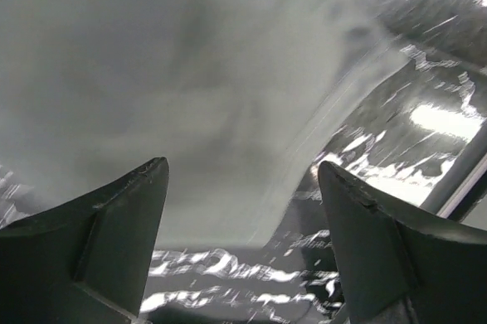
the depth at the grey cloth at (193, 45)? around 17.0 cm
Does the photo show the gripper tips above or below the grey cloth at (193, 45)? below
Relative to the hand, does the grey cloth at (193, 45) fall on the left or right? left
